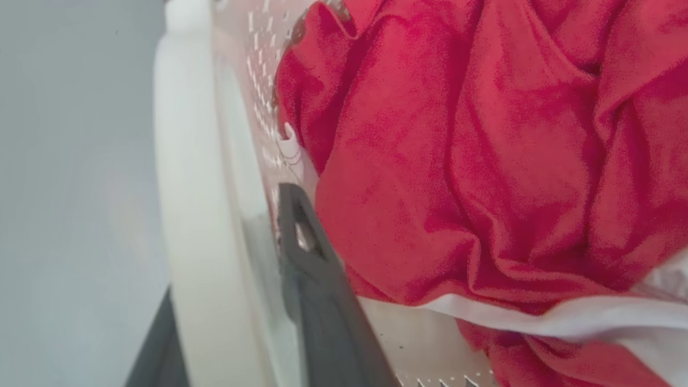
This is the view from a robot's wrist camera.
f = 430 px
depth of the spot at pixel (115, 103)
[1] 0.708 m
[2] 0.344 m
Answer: 2
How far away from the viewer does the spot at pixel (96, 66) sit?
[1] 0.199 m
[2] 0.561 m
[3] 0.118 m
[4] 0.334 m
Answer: 4
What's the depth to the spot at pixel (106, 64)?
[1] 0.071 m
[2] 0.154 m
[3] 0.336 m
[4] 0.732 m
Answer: 3
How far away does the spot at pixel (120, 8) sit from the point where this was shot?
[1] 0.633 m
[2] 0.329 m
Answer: 2
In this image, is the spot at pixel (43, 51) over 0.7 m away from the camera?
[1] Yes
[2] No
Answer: 2
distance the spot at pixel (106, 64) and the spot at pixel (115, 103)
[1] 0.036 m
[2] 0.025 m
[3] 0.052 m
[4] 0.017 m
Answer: 1
